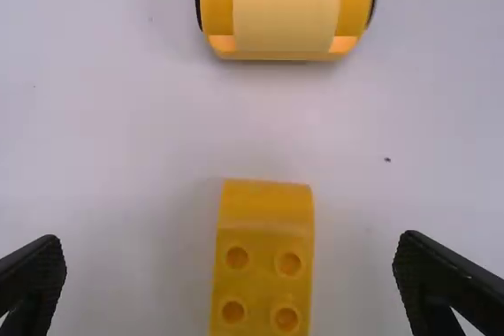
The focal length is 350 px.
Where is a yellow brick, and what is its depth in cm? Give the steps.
Location: (264, 261)
Edges: (215, 257), (313, 261)
Size in the image = √((313 − 215)² + (261 − 257)²) = 98 px
Actual size ≈ 3.0 cm
Depth = focal length × actual size ÷ size in the image = 350 × 3.0 ÷ 98 = 10.7 cm
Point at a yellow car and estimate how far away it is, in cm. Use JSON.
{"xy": [285, 4], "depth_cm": 10.5}
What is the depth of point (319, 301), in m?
0.125
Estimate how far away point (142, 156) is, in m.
0.137
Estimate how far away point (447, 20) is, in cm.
13.4
